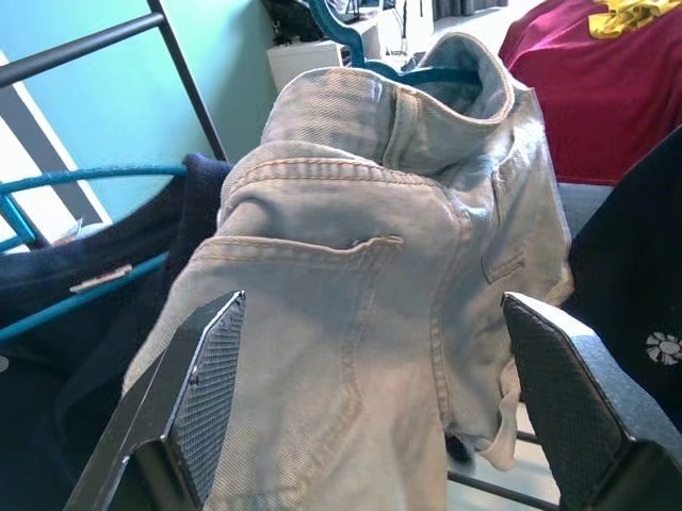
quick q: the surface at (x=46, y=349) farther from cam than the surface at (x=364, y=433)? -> Yes
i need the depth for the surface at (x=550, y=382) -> 8.7 cm
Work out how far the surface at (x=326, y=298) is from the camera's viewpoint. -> 20.0 cm
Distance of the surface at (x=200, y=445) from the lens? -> 7.8 cm
